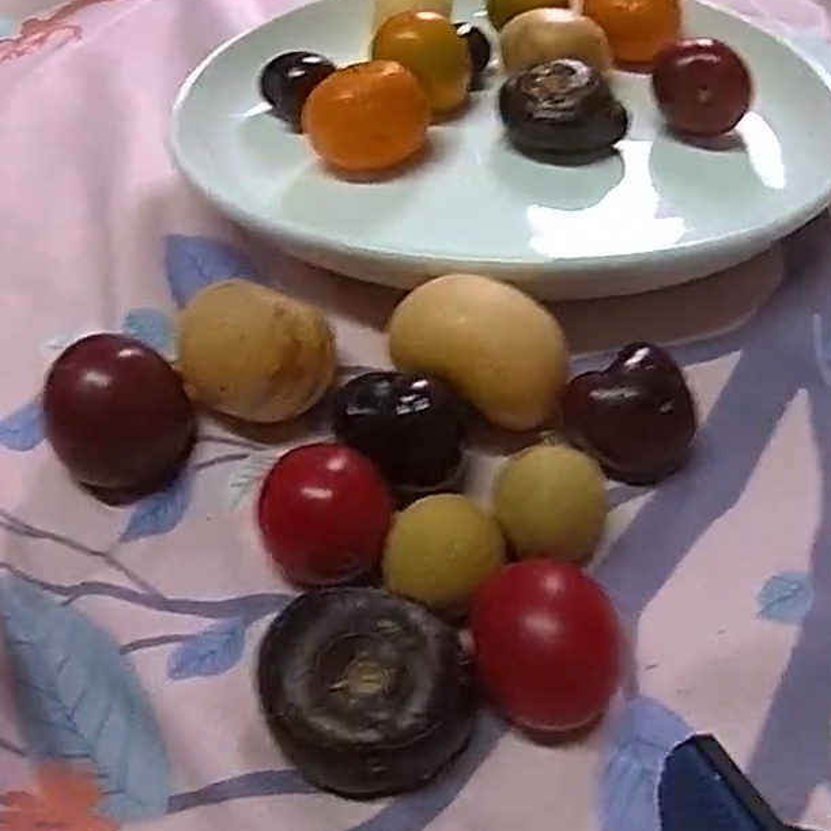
### Assuming grippers parked at each side edge of the image and the closer one picks things up, will the right gripper pick up the white oval plate near (x=663, y=212)?
yes

### Would tapping the white oval plate near (x=663, y=212) from the left move it closer to the middle of the image?
no

